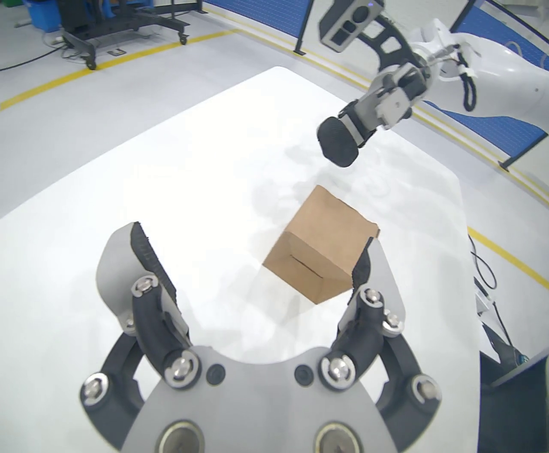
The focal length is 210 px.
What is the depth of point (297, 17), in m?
2.242
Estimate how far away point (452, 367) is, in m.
0.242
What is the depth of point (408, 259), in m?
0.319
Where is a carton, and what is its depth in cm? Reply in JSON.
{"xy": [321, 244], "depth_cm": 18.1}
